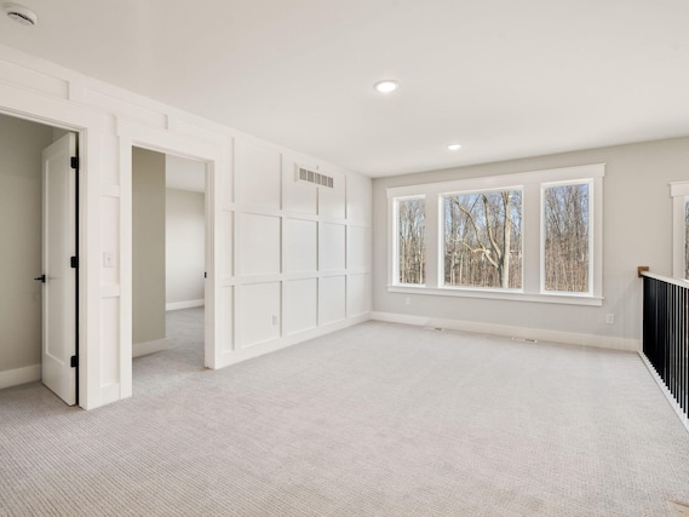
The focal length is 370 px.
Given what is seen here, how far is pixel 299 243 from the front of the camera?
491 centimetres

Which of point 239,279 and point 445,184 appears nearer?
point 239,279

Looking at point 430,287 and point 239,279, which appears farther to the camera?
point 430,287

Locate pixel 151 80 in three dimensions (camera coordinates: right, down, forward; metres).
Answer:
(-1.51, -1.39, 2.85)

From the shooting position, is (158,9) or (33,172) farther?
(33,172)

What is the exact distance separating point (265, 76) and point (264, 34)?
0.55 metres

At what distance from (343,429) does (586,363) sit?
298 centimetres

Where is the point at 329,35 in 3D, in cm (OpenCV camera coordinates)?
(-9, -138, 229)

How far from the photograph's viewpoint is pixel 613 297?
4.67 m

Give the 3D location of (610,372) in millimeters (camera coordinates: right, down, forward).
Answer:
(2622, 1123, 3712)

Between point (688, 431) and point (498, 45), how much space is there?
9.18 feet

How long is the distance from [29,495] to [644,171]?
6.20 metres

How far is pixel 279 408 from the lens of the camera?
9.17 ft

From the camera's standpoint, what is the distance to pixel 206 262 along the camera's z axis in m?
3.76

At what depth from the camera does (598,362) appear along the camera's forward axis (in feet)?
13.2

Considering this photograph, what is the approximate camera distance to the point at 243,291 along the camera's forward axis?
407 cm

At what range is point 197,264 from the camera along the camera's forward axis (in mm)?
8359

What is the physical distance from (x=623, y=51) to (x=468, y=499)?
290 cm

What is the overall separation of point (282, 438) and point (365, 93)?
2719 mm

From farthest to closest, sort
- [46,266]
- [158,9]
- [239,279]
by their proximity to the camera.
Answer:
1. [239,279]
2. [46,266]
3. [158,9]

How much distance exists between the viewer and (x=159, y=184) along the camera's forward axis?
4.45 m

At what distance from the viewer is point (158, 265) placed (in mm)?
4497

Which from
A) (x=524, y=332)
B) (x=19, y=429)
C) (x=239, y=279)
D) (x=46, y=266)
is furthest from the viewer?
(x=524, y=332)
